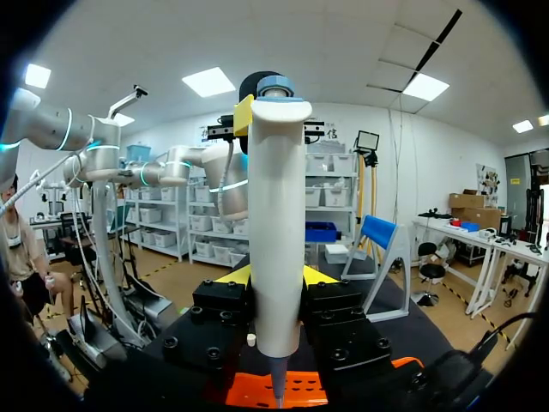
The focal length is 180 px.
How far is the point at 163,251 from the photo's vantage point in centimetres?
258.4

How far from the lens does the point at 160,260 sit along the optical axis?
7.899ft

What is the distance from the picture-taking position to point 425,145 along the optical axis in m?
2.32

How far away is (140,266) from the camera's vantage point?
2027 millimetres

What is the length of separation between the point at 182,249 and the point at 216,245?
73.0 centimetres

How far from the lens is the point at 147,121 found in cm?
287.8

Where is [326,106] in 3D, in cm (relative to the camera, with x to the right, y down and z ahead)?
(78.5, -152.9, 261.5)

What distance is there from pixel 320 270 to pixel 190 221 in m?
2.35

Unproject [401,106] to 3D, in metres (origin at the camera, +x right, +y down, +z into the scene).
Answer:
(2.104, -1.592, 2.248)

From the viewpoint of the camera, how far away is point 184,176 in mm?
731

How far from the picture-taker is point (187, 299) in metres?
1.52

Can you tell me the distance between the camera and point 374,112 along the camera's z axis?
2475 mm

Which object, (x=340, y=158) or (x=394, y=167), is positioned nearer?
(x=340, y=158)

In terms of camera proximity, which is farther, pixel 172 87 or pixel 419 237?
pixel 419 237

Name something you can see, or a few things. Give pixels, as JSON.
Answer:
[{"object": "bin", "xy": [300, 391]}, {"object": "pipette", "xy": [277, 215]}]

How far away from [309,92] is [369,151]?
50.50 inches

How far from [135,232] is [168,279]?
1.86 metres

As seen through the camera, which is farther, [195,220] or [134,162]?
[195,220]
